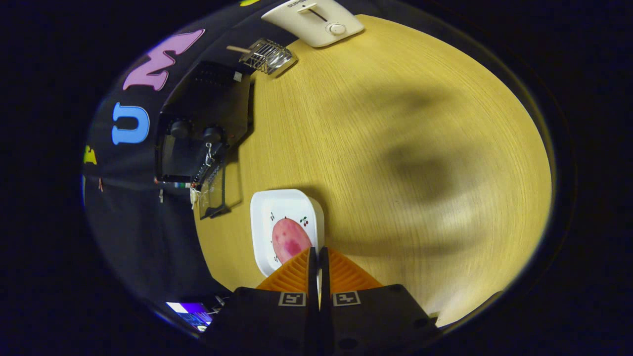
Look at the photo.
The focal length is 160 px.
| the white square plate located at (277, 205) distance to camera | 222 millimetres. |
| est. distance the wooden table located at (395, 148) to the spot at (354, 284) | 144 millimetres. |
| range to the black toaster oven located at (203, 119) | 206 millimetres. |
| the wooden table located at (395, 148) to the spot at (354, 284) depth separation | 68 millimetres. |
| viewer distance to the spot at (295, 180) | 223 millimetres. |
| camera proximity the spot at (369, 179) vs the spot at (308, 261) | The spot at (308, 261). |
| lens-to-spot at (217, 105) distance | 227 millimetres. |
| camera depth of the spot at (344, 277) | 92 millimetres. |
